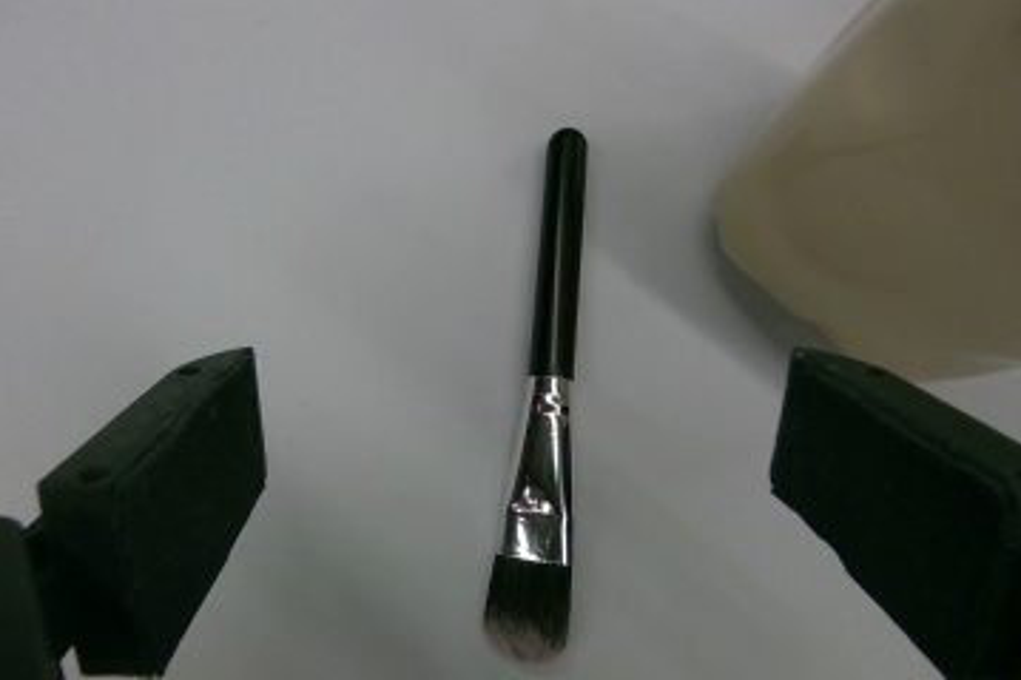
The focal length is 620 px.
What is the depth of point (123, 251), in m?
0.166
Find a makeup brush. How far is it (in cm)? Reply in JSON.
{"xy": [527, 601], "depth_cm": 14.5}
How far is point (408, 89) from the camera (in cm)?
18.5
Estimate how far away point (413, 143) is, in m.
0.180
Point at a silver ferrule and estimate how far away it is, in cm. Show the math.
Pixel: (536, 533)
Edge pixels: (534, 376), (534, 559)
Apparent span = 559 − 376 = 183 px
Real span ≈ 4.5 cm
Depth = focal length × real span / apparent span = 620 × 4.5 / 183 = 15.2 cm
